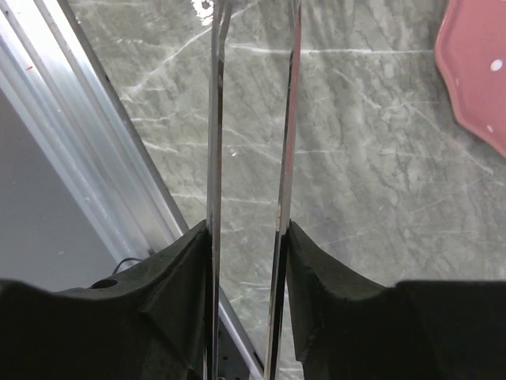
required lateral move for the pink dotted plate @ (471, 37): right
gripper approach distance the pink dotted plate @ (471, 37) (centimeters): 12.1
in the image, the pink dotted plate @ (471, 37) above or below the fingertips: above
